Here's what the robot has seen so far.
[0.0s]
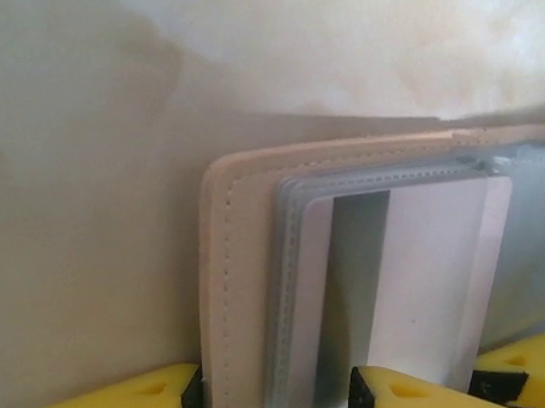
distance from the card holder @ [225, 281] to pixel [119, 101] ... 3.4 centimeters
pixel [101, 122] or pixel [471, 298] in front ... Pixel [101, 122]
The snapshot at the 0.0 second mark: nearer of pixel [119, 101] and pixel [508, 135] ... Pixel [119, 101]
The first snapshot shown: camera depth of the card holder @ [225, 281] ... 8.3 centimeters
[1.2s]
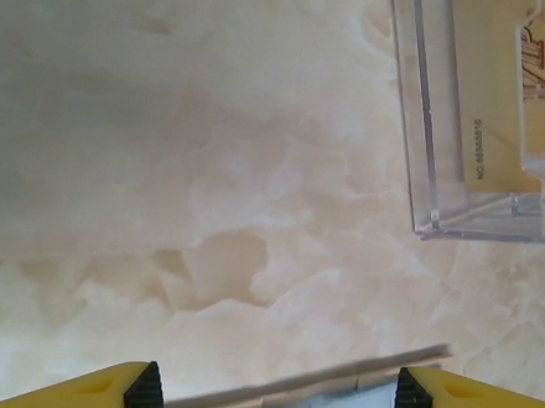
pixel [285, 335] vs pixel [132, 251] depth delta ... 3.1 centimeters
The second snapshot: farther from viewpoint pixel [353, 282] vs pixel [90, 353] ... Pixel [353, 282]
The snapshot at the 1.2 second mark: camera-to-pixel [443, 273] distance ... 21.5 centimeters
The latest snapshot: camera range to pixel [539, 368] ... 26.3 centimeters
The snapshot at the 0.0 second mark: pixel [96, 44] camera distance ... 6.7 centimeters
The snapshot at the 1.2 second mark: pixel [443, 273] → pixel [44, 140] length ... 16.9 centimeters
